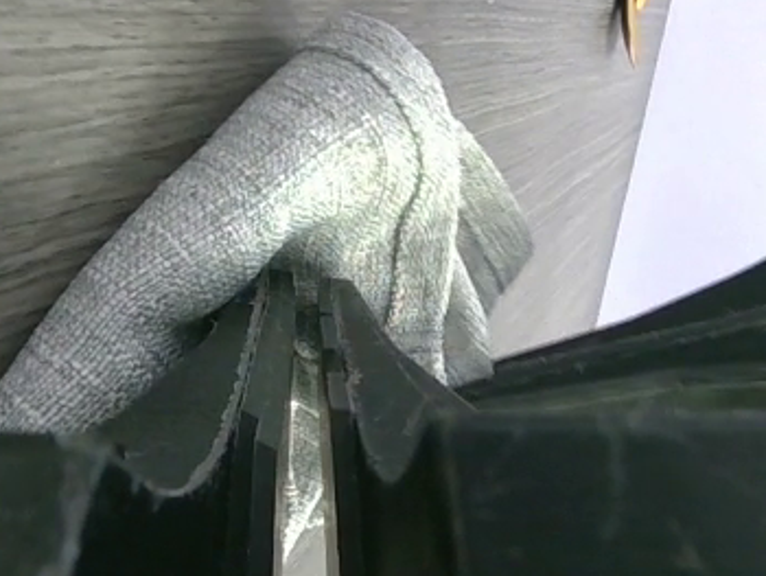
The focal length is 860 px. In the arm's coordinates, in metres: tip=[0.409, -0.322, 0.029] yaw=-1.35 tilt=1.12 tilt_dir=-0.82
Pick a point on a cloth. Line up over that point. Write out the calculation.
Cloth: pixel (344, 171)
Where the gripper would land: (300, 291)
Offset right in the image ≈ -0.008 m, after correcting for the viewing angle (in raw pixels, the point is right of the landing spot)
Offset up in the image ≈ 0.027 m
Image right, in the arm's axes = (cos(yaw), sin(yaw)) = (cos(-1.35), sin(-1.35)) = (0.219, -0.976)
Image up, in the arm's axes = (-sin(yaw), cos(yaw)) = (0.976, 0.219)
Move = offset right · image right + offset up · image up = -0.008 · (0.219, -0.976) + 0.027 · (0.976, 0.219) = (0.025, 0.014) m
Goal = tip + move = (0.409, -0.322) + (0.025, 0.014) = (0.434, -0.308) m
Length of the move = √(0.025² + 0.014²) = 0.029 m
Already lined up (within 0.02 m)? 0.029 ≥ 0.02, so no
